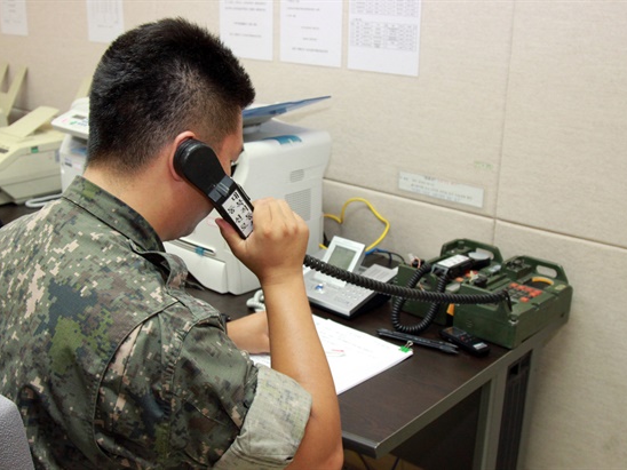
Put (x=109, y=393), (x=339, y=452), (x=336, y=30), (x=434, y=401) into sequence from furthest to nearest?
(x=336, y=30) > (x=434, y=401) > (x=339, y=452) > (x=109, y=393)

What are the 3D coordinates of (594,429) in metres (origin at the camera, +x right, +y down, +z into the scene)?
(0.69, 0.48, 1.87)

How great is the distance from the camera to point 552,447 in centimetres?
197

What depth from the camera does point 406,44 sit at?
6.23 feet

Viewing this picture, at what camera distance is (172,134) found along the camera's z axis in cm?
108

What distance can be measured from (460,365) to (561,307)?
0.37 m

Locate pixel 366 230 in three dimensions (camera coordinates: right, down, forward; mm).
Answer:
(150, -13, 2129)

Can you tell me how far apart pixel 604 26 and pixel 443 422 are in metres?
1.06

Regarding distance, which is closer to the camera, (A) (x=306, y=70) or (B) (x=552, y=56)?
(B) (x=552, y=56)

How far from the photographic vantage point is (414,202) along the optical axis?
2.00 meters

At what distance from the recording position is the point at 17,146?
7.93 ft

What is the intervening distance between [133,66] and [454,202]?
41.8 inches

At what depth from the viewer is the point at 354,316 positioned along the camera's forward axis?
1678 millimetres

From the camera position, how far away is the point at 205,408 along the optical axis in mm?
939

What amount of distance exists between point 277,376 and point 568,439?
3.85 ft

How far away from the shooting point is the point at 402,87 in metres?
1.94

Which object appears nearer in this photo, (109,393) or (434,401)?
(109,393)

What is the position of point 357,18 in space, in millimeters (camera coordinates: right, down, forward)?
(115, -567, 1974)

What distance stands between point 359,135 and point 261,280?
95 centimetres

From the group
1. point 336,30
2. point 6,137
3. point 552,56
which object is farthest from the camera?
point 6,137

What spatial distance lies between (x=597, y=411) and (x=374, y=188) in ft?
2.63

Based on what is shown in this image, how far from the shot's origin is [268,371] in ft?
3.42
